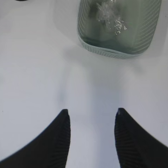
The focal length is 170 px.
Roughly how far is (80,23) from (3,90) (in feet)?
0.749

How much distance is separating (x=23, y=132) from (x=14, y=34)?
0.228 metres

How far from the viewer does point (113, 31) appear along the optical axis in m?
0.408

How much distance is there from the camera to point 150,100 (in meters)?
0.401

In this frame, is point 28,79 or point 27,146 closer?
point 27,146

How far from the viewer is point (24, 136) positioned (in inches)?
15.52

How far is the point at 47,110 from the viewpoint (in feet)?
1.310

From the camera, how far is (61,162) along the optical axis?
0.094 meters

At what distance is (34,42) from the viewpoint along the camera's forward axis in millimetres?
412

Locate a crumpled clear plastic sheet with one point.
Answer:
[111,17]

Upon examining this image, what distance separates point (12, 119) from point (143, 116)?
0.297m

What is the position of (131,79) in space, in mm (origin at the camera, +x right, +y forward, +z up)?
(114, 406, 12)

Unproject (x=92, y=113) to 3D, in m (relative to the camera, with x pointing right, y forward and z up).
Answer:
(0.019, 0.399, -0.067)

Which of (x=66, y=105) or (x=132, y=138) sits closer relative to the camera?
(x=132, y=138)

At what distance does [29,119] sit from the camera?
0.397 metres

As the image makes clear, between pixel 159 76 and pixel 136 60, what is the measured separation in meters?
0.067

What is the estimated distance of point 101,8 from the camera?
392mm
